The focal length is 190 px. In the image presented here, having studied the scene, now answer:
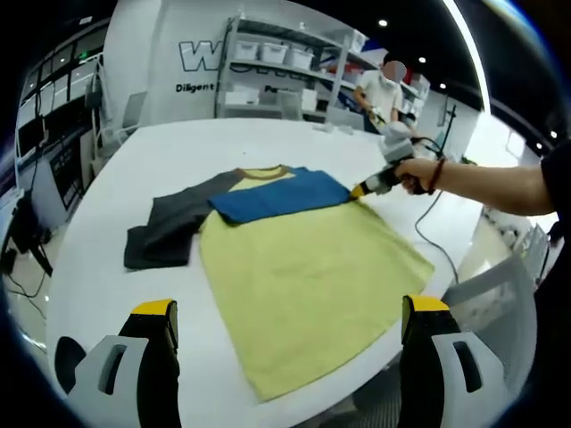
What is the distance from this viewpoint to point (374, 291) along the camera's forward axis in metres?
0.238

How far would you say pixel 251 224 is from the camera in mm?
304

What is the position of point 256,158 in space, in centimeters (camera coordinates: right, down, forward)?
(-9.7, -16.1, 53.0)

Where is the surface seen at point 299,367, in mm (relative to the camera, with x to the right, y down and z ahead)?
(10, 158, 147)

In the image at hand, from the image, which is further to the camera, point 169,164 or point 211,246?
point 169,164

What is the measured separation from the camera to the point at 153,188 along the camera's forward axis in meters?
0.333

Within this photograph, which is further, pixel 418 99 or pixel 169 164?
pixel 418 99

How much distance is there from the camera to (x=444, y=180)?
245 millimetres

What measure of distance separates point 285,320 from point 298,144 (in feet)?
2.142

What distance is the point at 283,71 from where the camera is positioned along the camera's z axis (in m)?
2.289

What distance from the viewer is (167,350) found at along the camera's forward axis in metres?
0.055

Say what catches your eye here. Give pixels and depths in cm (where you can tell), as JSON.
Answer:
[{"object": "cable", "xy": [423, 236]}, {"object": "grey chair", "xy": [500, 299]}, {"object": "white table", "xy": [98, 267]}, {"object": "person", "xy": [384, 90], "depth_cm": 134.7}, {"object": "yellow T-shirt", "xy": [308, 276], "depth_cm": 24.4}]

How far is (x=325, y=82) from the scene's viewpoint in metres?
2.630

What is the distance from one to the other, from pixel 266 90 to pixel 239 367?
3011mm

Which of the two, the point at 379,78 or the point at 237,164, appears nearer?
the point at 237,164

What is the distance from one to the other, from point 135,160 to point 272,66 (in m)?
1.978

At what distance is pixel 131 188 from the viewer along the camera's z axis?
0.319 meters

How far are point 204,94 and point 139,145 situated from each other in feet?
6.819
